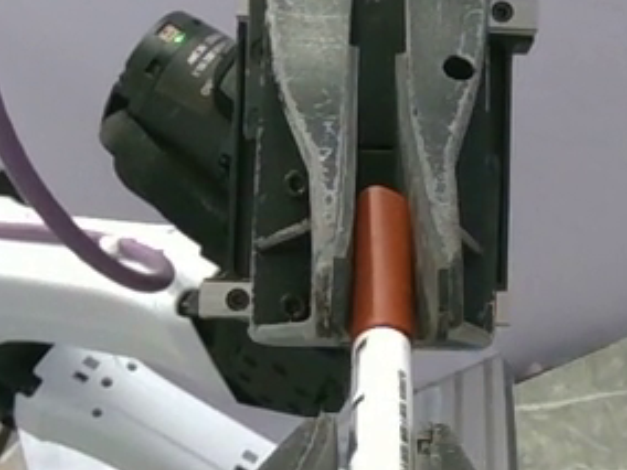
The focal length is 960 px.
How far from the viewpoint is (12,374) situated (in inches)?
20.91

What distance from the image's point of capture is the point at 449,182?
0.183 metres

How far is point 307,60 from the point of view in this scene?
22.3 cm

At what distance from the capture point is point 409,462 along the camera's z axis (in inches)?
5.00

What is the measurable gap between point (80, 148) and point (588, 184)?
0.394 metres

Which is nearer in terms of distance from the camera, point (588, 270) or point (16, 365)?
point (16, 365)

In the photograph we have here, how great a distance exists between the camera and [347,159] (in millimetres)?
190

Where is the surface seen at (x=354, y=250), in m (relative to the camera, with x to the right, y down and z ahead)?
(0.008, 0.003, 0.174)

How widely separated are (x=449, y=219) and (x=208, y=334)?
0.774 ft

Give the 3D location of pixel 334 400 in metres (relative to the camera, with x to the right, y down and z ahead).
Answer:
(0.009, 0.065, 0.373)

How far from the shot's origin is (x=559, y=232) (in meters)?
0.756

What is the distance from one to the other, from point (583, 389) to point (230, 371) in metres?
0.432

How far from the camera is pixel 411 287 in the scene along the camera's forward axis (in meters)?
0.169

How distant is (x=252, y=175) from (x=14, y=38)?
53.0 centimetres

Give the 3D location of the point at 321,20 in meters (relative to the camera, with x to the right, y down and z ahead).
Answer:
(0.003, -0.050, 0.230)

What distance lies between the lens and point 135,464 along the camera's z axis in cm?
55.1

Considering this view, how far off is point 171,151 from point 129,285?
0.100 meters

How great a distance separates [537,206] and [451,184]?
1.916 ft

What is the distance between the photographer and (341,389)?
369mm
